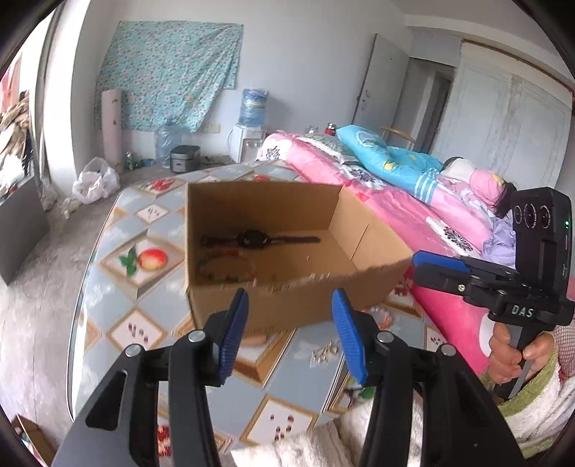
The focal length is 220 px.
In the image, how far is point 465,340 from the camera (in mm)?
305

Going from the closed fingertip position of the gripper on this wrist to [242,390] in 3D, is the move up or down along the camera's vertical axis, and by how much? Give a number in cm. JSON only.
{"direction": "down", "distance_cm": 13.8}

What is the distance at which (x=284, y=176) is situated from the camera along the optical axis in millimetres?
703

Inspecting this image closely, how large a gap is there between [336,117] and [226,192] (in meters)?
2.528

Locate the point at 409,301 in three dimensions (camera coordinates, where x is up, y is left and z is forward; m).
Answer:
(-0.116, -0.236, 0.374)

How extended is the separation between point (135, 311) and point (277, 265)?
9.71 inches

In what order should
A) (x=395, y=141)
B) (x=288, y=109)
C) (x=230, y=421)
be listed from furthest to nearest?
(x=395, y=141), (x=288, y=109), (x=230, y=421)

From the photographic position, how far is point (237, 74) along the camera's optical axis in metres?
1.632

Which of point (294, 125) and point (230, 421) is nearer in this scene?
point (230, 421)

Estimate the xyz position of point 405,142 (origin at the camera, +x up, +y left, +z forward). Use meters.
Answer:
(1.498, -1.764, 2.756)

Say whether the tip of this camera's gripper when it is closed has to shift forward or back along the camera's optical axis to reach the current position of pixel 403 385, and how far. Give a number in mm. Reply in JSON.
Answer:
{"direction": "back", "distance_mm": 79}

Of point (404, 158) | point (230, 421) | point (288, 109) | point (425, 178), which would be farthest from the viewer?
point (288, 109)

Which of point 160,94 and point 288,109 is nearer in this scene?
point 160,94

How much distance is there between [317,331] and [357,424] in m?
0.151

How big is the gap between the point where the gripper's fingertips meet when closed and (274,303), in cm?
10.4

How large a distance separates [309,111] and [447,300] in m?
2.399

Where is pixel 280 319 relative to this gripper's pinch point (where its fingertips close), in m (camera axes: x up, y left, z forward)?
(-0.059, 0.009, 0.128)

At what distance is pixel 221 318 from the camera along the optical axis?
91 millimetres

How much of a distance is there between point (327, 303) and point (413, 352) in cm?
20.6

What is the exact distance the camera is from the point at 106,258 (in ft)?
0.982

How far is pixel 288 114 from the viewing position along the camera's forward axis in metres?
2.108

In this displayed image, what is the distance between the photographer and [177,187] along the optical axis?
20.80 inches

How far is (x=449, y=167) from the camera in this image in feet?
3.698

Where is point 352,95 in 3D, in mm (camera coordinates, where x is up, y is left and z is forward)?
(1793, -782, 2198)

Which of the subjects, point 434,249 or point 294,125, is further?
point 294,125

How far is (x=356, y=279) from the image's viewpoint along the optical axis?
0.256 metres

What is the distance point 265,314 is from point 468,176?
1392mm
